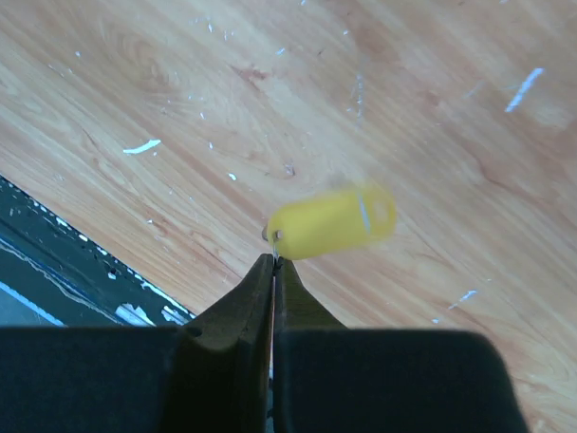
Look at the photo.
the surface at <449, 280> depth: 0.27 metres
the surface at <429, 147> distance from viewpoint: 0.23 metres
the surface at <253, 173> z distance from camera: 0.26 metres
